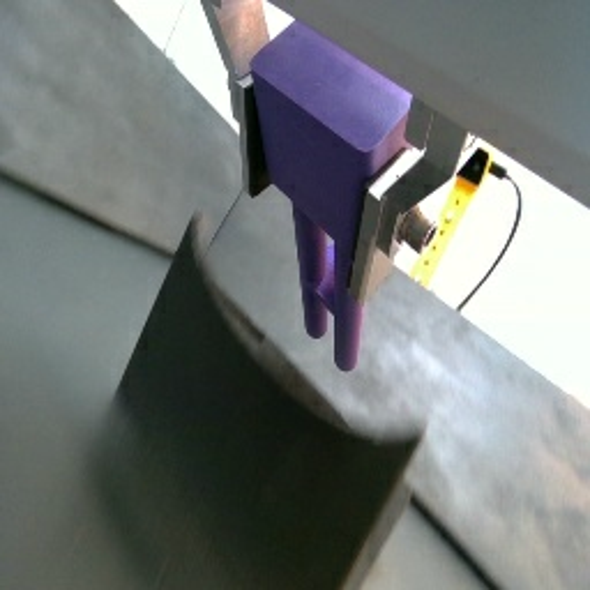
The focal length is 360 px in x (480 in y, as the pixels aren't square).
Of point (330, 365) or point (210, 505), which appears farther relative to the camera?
point (330, 365)

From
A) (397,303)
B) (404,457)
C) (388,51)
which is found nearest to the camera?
(388,51)

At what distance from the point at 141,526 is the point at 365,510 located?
7.6 centimetres

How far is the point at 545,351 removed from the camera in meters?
0.70

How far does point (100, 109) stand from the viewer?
0.36 meters

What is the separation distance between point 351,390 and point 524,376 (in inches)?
7.60

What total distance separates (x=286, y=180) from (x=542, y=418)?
355mm

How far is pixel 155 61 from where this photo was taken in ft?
1.46

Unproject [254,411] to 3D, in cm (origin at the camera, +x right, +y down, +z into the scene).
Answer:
(-1.3, 3.2, 13.6)

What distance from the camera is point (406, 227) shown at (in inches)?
4.53

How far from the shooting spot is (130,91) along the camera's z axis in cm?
40.2

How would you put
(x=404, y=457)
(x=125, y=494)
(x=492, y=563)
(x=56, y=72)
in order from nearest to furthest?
1. (x=404, y=457)
2. (x=125, y=494)
3. (x=492, y=563)
4. (x=56, y=72)

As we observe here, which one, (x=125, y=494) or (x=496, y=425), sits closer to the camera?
(x=125, y=494)

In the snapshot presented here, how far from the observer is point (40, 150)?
0.31 metres

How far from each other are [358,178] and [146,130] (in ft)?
1.21

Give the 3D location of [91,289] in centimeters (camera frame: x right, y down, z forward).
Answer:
(-13.2, -0.4, 24.0)

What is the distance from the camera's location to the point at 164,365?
0.16 meters

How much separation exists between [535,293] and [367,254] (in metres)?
0.73

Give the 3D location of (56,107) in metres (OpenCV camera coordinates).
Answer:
(-0.210, -0.130, 0.324)

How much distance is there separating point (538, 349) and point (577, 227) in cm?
18.9

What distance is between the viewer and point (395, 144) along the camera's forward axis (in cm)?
11.7

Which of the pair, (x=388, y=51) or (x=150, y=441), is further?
(x=150, y=441)

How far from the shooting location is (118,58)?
0.39m
